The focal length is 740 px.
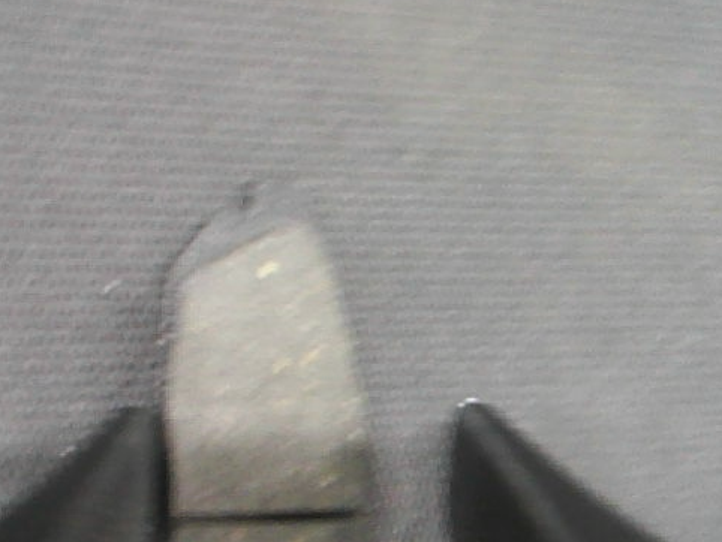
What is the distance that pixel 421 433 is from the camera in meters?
0.144

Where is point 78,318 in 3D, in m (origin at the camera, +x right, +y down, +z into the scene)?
(-0.049, 0.008, 0.126)

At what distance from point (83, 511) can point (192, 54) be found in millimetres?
85

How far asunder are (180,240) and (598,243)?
0.085m

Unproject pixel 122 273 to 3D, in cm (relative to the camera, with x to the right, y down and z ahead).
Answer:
(-4.2, 0.0, 12.8)

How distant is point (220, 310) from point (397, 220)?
0.137 feet

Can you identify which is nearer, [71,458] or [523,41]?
[71,458]

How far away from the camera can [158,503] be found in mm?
110

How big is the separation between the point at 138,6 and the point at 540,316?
3.84 inches

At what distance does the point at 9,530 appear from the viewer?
7.7 cm

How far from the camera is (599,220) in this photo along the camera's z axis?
15.8cm

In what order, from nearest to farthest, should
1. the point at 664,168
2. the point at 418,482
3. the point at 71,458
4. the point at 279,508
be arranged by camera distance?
the point at 71,458 < the point at 279,508 < the point at 418,482 < the point at 664,168

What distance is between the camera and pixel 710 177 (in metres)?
0.166

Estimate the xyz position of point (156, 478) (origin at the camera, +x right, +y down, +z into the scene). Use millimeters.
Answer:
(-30, 31, 108)

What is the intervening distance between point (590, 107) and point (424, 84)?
0.121 feet

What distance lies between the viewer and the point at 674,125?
16.4cm

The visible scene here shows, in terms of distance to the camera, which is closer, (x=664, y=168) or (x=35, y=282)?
(x=35, y=282)

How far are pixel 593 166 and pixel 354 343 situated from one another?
0.063 meters

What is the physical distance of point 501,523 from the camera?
9.5cm

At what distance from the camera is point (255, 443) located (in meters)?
0.121

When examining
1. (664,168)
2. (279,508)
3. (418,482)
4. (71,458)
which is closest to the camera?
(71,458)

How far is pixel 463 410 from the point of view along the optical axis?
0.378 ft
